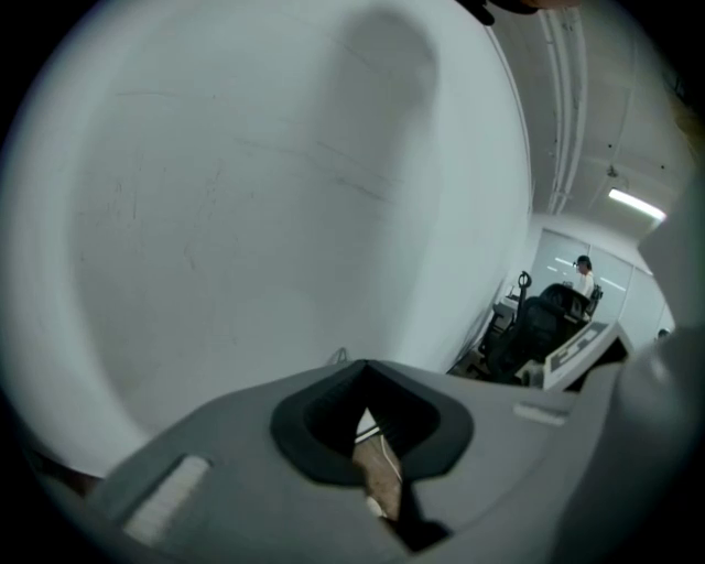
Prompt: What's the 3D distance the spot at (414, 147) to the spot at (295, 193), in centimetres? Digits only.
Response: 22

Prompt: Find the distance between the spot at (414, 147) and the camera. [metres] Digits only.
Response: 0.23

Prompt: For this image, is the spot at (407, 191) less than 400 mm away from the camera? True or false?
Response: True.

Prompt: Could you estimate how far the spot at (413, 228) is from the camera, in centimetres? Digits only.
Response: 30

